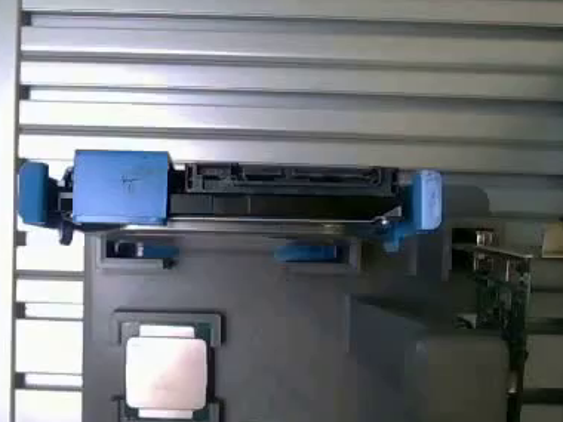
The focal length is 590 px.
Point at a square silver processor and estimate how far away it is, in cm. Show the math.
Location: (166, 366)
Edges: (126, 377), (206, 377)
Size in the image = 206 - 126 = 80 px
Actual size: about 4.1 cm
Depth = focal length * actual size / size in the image = 590 * 4.1 / 80 = 30.2 cm
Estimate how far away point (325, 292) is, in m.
0.312
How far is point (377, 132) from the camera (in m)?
0.318
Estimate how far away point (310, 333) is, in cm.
31.3
